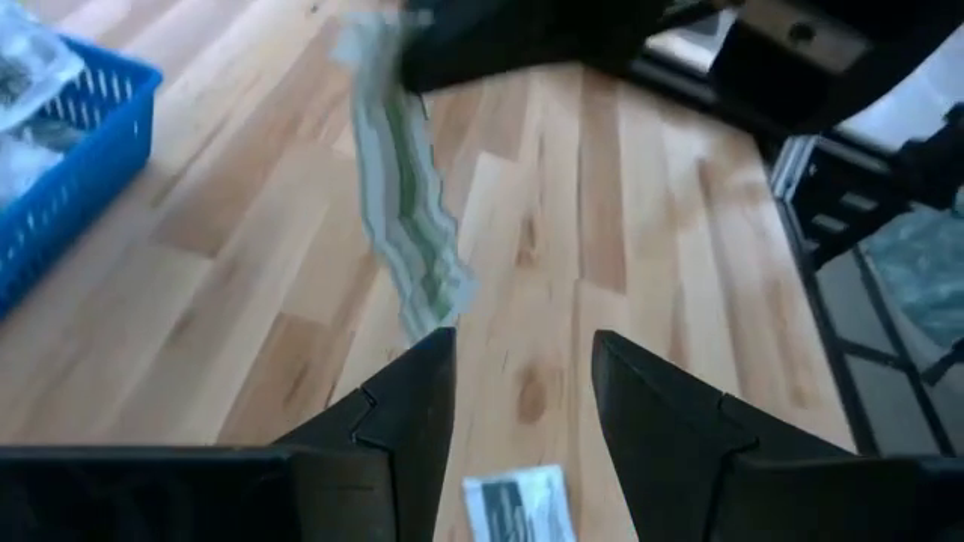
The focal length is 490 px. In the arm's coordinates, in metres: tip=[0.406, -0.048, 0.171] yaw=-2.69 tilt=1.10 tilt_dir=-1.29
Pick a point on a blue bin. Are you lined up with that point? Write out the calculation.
Blue bin: pixel (98, 104)
Where the gripper would land if lowered straight down: (394, 537)
Offset right in the image ≈ -0.205 m
Offset up in the image ≈ 0.197 m
Image right, in the arm's axes = (cos(yaw), sin(yaw)) = (cos(-2.69), sin(-2.69)) = (-0.900, -0.436)
Image up, in the arm's axes = (-sin(yaw), cos(yaw)) = (0.436, -0.900)
Move = offset right × image right + offset up × image up = -0.205 × (-0.900, -0.436) + 0.197 × (0.436, -0.900) = (0.270, -0.088) m
Target = tip + move = (0.406, -0.048) + (0.270, -0.088) = (0.676, -0.136) m
Distance to move = √(0.270² + (-0.088)²) = 0.284 m
Lined up (within 0.02 m)? 0.284 ≥ 0.02, so no
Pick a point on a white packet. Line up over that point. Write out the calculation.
White packet: pixel (517, 503)
Where the gripper would land if lowered straight down: (394, 537)
Offset right in the image ≈ 0.061 m
Offset up in the image ≈ 0.020 m
Image right, in the arm's axes = (cos(yaw), sin(yaw)) = (cos(-2.69), sin(-2.69)) = (-0.900, -0.436)
Image up, in the arm's axes = (-sin(yaw), cos(yaw)) = (0.436, -0.900)
Move = offset right × image right + offset up × image up = 0.061 × (-0.900, -0.436) + 0.020 × (0.436, -0.900) = (-0.046, -0.045) m
Target = tip + move = (0.406, -0.048) + (-0.046, -0.045) = (0.360, -0.093) m
Distance to move = √((-0.046)² + (-0.045)²) = 0.064 m
Lined up before moving (within 0.02 m)? 0.064 ≥ 0.02, so no
